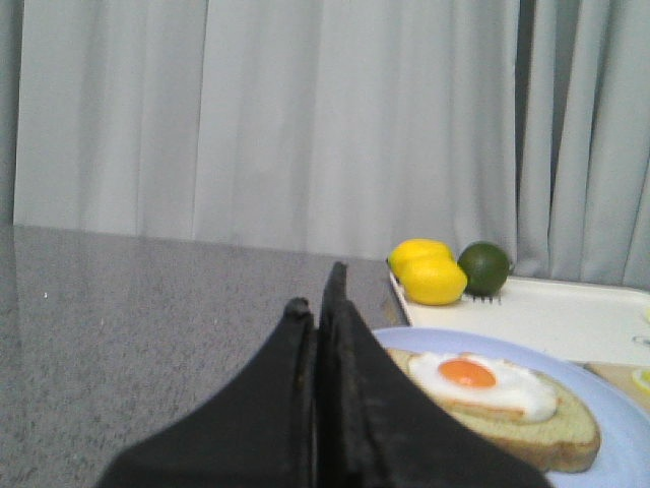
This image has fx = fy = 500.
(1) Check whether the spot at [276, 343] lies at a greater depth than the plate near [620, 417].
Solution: no
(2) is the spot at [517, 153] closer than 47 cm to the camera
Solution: no
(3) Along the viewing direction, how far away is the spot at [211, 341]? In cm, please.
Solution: 45.7
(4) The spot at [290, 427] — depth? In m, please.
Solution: 0.066
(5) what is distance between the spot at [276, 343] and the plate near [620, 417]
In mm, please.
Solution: 353
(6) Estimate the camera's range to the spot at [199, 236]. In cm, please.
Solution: 80.7
